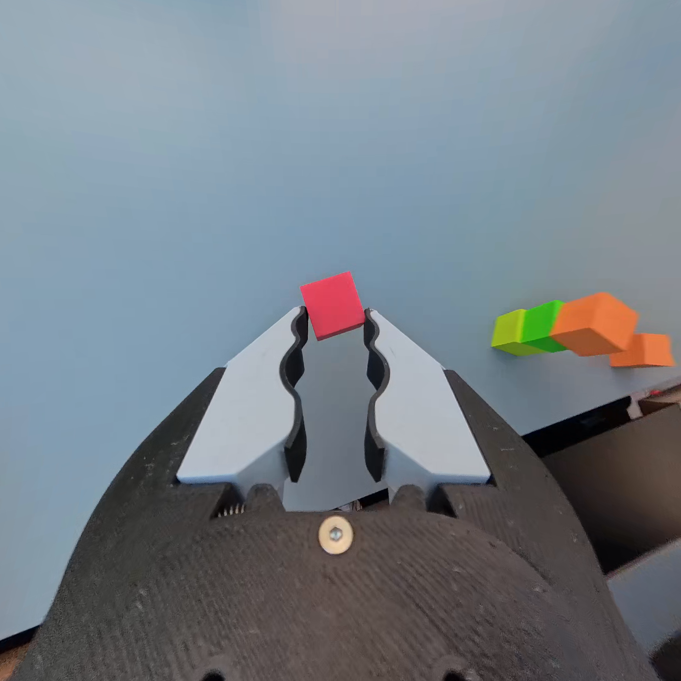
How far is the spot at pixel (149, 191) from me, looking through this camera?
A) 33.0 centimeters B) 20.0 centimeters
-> B
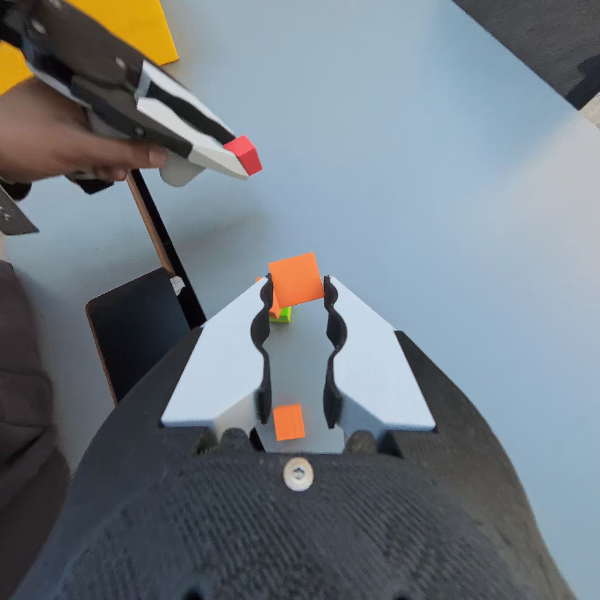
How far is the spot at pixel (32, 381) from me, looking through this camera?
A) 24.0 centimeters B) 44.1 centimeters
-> A
